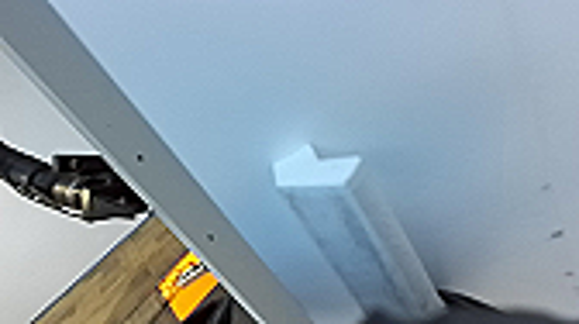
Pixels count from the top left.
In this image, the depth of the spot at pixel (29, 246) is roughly 192 cm.
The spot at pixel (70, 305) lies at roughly 267 cm from the camera.
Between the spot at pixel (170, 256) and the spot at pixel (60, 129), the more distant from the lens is the spot at pixel (170, 256).
